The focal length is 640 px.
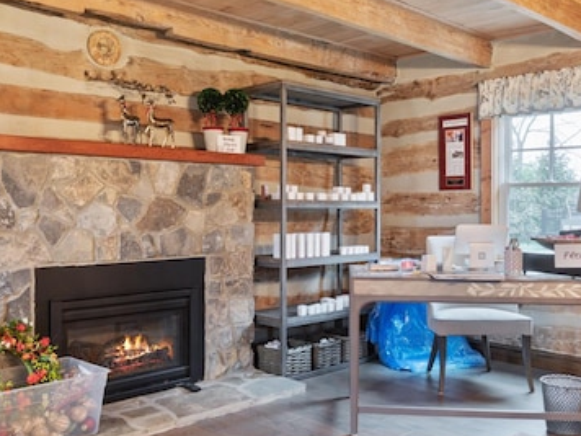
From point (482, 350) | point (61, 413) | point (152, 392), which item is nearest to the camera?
point (61, 413)

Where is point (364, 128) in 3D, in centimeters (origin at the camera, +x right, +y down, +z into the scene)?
(66, -80, 569)

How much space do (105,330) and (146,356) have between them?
340 mm

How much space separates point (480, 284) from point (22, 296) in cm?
245

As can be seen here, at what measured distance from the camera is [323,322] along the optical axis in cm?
525

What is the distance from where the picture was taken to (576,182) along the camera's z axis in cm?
461

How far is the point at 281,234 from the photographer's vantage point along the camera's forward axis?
4.53 m

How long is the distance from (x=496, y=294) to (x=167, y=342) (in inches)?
82.8

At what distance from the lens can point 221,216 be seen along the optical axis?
4356 millimetres

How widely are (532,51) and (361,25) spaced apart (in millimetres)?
1593

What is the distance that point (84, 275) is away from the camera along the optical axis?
368 centimetres

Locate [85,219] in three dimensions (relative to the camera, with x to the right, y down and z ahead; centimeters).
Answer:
(-119, 1, 367)

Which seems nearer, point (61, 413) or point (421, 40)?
point (61, 413)

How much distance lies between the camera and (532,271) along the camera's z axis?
368cm

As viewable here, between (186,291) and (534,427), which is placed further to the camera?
(186,291)

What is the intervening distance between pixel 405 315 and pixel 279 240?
3.98ft

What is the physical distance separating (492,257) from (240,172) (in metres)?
1.84

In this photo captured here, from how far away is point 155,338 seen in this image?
13.5 ft

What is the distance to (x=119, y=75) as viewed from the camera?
4071 mm

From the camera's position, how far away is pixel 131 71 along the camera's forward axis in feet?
13.6

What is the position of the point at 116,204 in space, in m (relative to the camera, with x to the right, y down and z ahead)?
(-1.04, -0.08, 3.80)

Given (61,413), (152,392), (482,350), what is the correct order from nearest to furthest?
1. (61,413)
2. (152,392)
3. (482,350)
